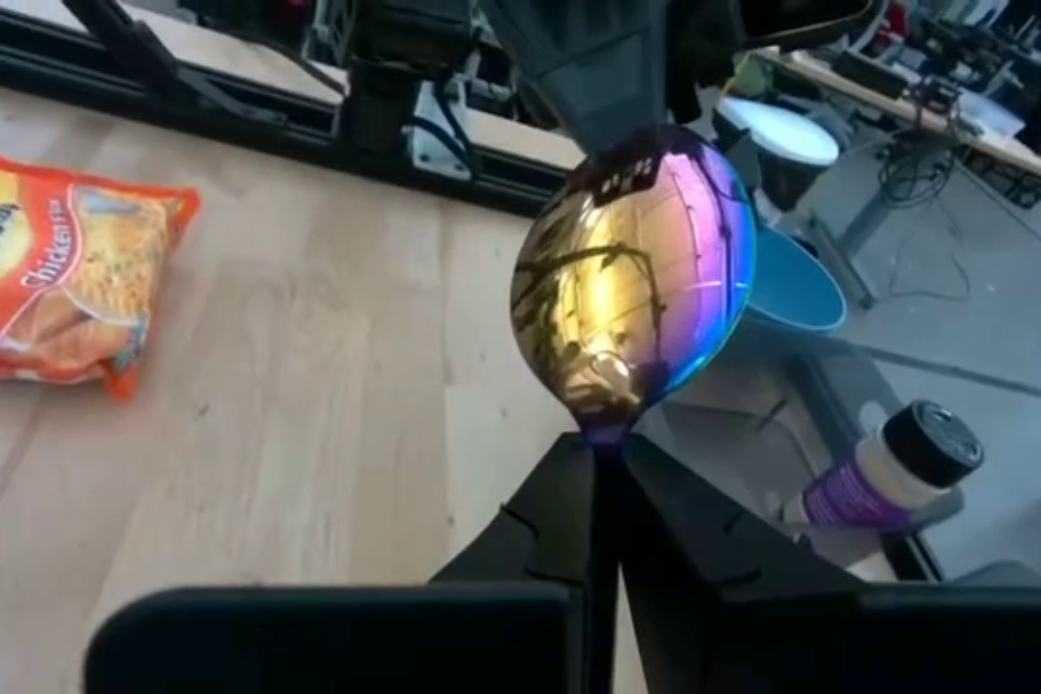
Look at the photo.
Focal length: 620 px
Question: How broad is the bowl, in cm? No need to be exact. Return JSON.
Answer: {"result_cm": 5}

Question: Give me the direct distance from the bowl at (598, 428) to the iridescent gold-purple spoon at (637, 270). Answer in cm. No need to be exact. Return JSON.
Answer: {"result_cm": 3}

